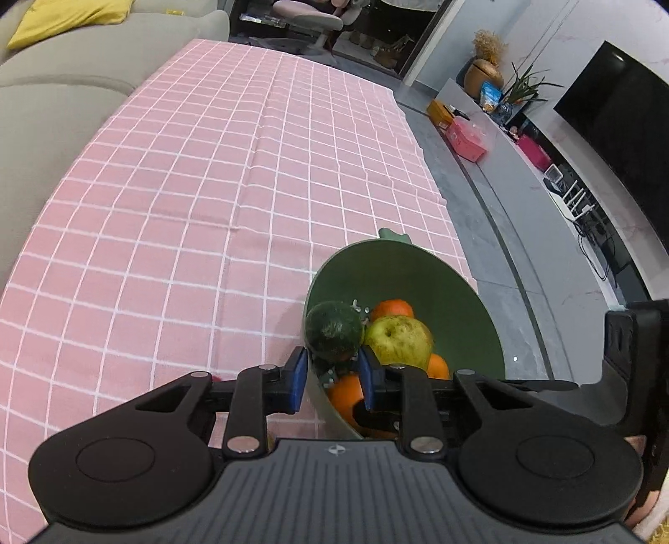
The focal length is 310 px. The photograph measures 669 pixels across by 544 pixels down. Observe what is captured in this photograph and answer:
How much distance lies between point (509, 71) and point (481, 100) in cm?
42.7

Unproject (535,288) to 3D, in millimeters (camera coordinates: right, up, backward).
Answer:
(966, -33, -1287)

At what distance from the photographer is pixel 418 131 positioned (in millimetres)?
1792

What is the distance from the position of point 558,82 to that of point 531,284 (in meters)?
1.44

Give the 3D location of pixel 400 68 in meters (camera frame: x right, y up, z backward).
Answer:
(0.638, 2.074, -2.481)

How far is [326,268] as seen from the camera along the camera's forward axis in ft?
0.78

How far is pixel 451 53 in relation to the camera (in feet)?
6.79

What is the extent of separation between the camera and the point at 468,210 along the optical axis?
141.3cm

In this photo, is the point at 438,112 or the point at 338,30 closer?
the point at 338,30

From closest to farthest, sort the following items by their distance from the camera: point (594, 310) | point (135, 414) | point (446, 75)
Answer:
point (135, 414)
point (594, 310)
point (446, 75)

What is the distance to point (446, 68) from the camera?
221.1 centimetres

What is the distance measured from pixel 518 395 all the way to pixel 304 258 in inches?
10.97

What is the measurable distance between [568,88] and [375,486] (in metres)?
2.31

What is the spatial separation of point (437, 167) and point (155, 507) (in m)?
1.77

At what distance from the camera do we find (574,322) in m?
1.12

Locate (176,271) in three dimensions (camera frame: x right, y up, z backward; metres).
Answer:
(-0.149, 0.010, -0.267)

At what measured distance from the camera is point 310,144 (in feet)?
1.52

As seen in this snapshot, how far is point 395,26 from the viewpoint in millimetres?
2488

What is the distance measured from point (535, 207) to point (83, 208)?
71.00 inches

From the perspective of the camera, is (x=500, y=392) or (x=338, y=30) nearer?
(x=500, y=392)

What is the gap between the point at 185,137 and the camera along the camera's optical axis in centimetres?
37.1

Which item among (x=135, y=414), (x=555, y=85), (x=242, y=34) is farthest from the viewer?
(x=242, y=34)
